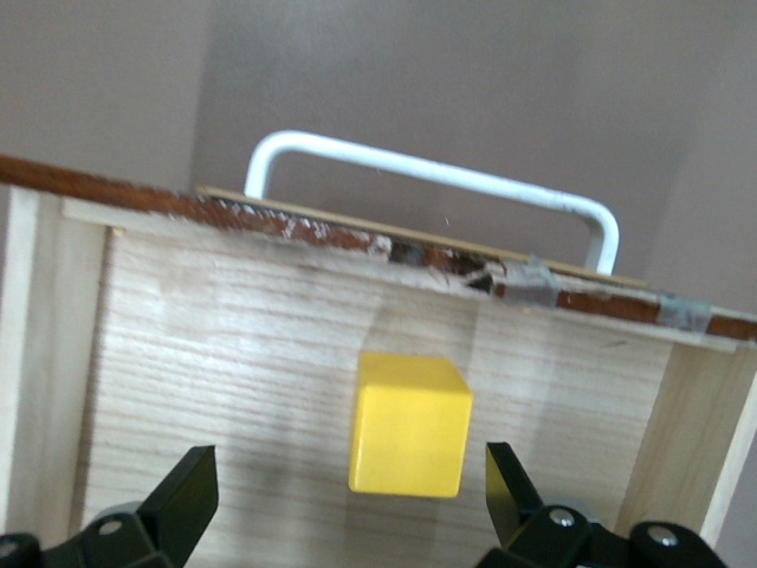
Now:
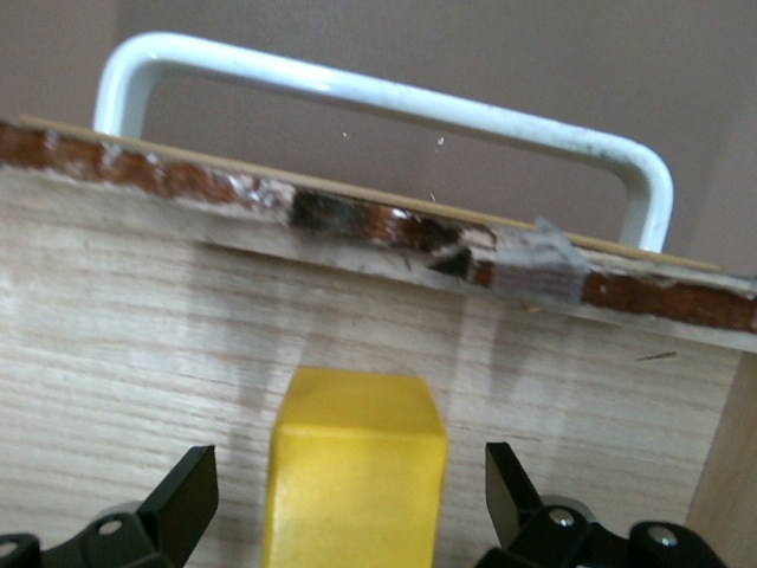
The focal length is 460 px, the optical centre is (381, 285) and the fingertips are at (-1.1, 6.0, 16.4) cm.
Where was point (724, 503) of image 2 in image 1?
[660, 448]
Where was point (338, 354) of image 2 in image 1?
[389, 342]
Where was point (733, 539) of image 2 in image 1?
[665, 470]
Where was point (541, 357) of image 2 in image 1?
[532, 345]
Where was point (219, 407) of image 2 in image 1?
[302, 380]
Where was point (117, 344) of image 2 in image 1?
[232, 335]
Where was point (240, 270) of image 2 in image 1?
[323, 283]
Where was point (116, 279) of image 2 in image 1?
[233, 289]
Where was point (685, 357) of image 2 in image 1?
[633, 345]
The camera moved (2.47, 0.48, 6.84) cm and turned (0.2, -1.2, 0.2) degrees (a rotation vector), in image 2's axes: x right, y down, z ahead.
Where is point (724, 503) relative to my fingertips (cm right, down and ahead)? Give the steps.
In image 1: (660, 448)
Lens distortion: small
With the camera's turn undone = (660, 448) rotated by (-0.2, 1.2, -0.2) degrees = (674, 451)
Parallax in y = 451 - 503 = -52 px
Pixels from centre = 451 - 285 = 166 px
Depth = (focal length × move down - pixels from centre × move ahead) / parallax = (460 × 0.48 - 166 × 6.84) / (-52) = (220.8 - 1135.44) / (-52) = -914.64 / (-52) = 17.6 cm
Right of the camera ≈ 13.3 cm
Down from the camera ≈ 8.5 cm
From the fingertips = (right, down, depth) - fingertips = (13.3, 8.5, 17.6) - (-1.1, 6.0, 16.4) = (14.4, 2.5, 1.2) cm
Between the fingers? no
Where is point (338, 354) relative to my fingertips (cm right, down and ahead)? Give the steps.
In image 1: (389, 342)
Lens distortion: small
With the camera's turn undone = (389, 342) rotated by (-0.2, 1.2, -0.2) degrees = (399, 344)
Parallax in x = 399 - 338 = 61 px
Pixels from centre = 399 - 381 = 18 px
Depth = (focal length × move right - pixels from centre × move ahead) / parallax = (460 × 2.47 - 18 × 6.84) / 61 = (1136.2 - 123.12) / 61 = 1013.08 / 61 = 16.6 cm
Right of the camera = (x - centre x) × depth / focal length = (338 - 381) × 16.6 / 460 = -1.6 cm
Down from the camera = (y - centre y) × depth / focal length = (354 - 285) × 16.6 / 460 = 2.5 cm
From the fingertips = (right, down, depth) - fingertips = (-1.6, 2.5, 16.6) - (-1.1, 6.0, 16.4) = (-0.5, -3.5, 0.2) cm
Between the fingers? no
